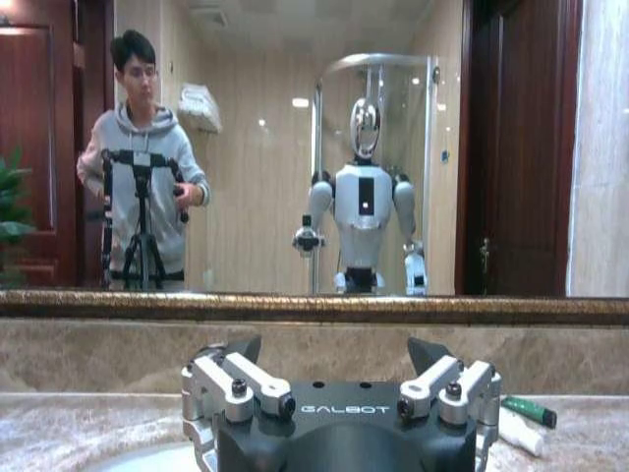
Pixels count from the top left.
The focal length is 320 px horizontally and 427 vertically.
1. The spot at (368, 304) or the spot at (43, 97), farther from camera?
spot at (43, 97)
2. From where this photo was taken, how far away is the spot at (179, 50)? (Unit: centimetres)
228.8
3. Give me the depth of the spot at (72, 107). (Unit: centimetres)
183.8
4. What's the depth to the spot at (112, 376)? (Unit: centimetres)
58.5
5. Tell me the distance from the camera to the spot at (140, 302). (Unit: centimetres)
57.0
